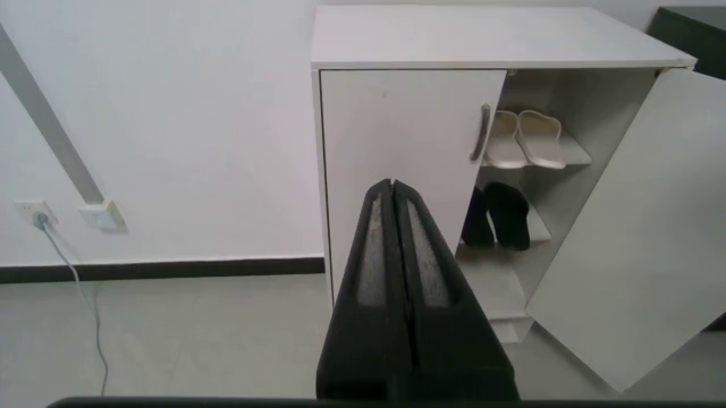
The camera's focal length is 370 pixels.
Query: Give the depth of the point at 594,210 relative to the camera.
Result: Approximately 759 millimetres.
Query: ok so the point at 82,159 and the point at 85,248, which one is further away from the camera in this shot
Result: The point at 85,248.
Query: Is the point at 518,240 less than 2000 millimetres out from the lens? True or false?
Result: True.
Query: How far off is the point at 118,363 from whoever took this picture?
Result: Approximately 1073 millimetres.
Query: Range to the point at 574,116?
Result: Approximately 833 millimetres.
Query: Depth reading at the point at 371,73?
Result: Approximately 525 millimetres.
